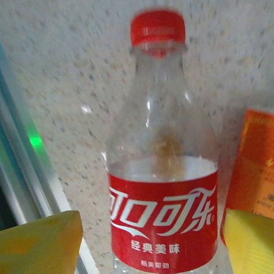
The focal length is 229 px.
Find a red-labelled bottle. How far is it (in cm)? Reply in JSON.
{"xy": [163, 187], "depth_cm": 10.5}
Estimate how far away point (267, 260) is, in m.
0.062
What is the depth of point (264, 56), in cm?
14.6
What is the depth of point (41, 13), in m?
0.169
